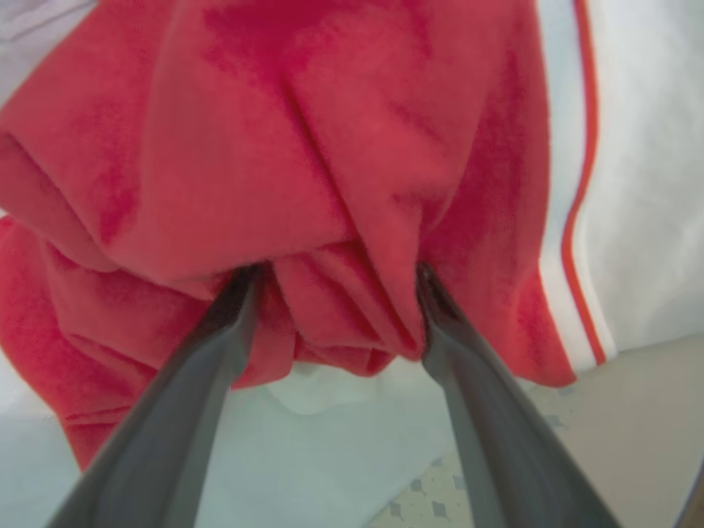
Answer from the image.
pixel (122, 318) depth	93 mm.
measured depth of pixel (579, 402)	135 mm.
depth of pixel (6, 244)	96 mm.
